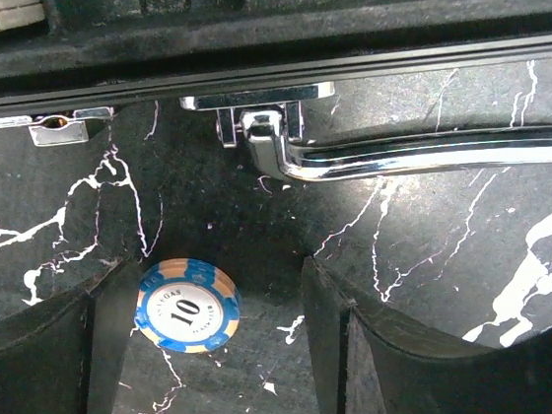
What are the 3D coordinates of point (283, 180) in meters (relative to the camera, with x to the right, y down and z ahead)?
(0.002, -0.008, 0.138)

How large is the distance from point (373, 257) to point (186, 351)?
0.079 m

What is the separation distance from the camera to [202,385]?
0.181 m

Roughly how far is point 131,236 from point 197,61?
0.080 metres

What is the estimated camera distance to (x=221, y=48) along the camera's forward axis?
3.17 inches

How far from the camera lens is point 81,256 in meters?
0.150

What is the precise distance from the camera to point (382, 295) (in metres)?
0.160

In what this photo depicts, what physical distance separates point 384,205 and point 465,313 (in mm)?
58

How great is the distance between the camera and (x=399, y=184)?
140mm

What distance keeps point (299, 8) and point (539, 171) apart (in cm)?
9.9

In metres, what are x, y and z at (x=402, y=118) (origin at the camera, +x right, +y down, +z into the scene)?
(0.037, -0.026, 0.130)

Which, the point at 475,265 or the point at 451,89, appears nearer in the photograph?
the point at 451,89

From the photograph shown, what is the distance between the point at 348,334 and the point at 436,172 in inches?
2.84

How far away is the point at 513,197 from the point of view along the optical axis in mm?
142

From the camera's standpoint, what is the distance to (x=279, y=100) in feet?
0.300

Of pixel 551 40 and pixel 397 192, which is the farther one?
pixel 397 192

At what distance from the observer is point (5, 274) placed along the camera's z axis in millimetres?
153

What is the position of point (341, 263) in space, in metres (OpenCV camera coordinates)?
(0.023, 0.020, 0.153)

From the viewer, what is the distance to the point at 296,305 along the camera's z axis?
0.528 ft

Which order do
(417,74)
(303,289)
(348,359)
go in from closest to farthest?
(348,359) → (417,74) → (303,289)

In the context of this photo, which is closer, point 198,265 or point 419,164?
point 419,164

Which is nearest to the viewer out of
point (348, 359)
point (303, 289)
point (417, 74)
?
point (348, 359)
